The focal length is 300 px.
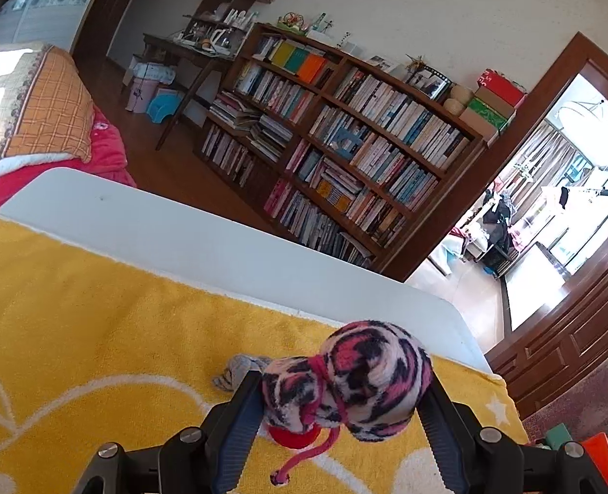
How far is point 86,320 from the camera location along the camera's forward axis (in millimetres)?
191

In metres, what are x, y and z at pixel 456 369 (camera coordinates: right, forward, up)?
(0.213, 0.357, -0.169)

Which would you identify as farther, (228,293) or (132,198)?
(132,198)

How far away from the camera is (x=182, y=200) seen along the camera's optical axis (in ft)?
5.26

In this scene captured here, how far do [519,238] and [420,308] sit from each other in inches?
163.49

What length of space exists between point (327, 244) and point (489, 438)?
1.64m

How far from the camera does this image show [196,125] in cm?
234.8

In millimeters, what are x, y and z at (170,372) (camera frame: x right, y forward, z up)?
(-104, 197, -89)

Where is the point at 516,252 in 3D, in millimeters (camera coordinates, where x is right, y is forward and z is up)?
(3096, 3638, 35)

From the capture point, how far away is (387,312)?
0.41 meters

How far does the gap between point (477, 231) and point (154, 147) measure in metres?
3.92

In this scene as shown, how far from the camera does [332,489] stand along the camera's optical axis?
6.63 inches

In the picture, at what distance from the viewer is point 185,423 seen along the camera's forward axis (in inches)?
6.67

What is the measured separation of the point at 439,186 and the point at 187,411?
4.512 ft

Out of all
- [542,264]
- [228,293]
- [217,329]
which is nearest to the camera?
[217,329]

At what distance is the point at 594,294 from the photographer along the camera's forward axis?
88.3 cm

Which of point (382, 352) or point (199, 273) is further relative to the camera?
point (199, 273)

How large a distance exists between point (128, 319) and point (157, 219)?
16.3 cm

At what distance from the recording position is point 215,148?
6.728 ft

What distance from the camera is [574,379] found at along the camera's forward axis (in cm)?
69.9

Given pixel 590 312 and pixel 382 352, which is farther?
pixel 590 312

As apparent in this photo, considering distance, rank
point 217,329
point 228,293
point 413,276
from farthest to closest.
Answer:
1. point 413,276
2. point 228,293
3. point 217,329

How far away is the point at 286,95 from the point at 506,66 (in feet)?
4.14
